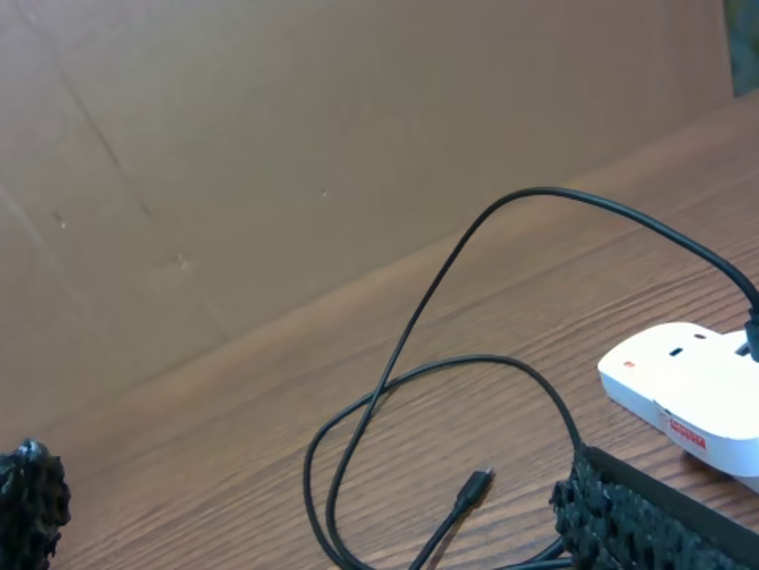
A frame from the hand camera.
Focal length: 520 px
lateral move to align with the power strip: 181 millimetres right
